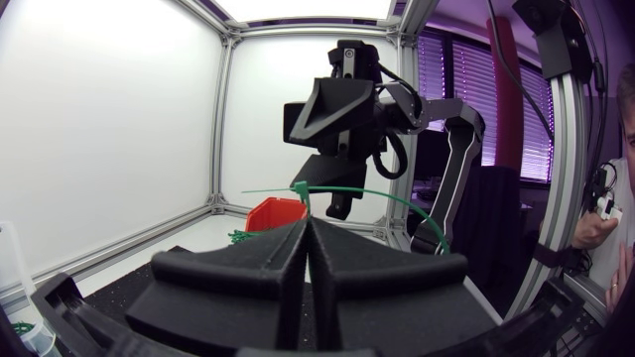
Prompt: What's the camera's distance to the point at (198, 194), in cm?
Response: 81.4

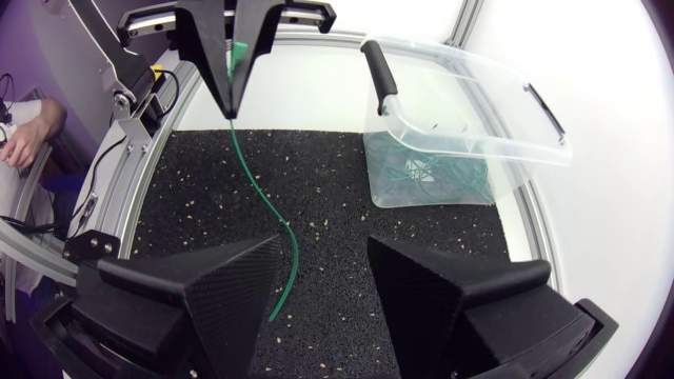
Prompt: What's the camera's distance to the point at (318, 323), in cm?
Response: 24.0

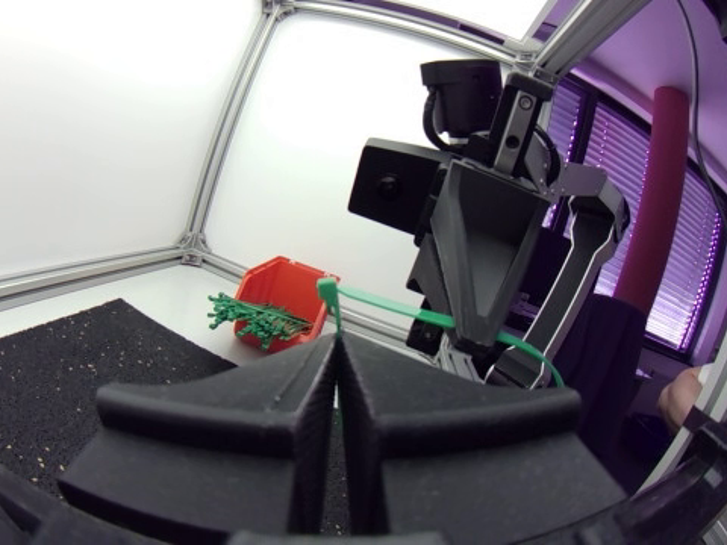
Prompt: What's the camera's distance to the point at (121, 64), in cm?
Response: 39.7

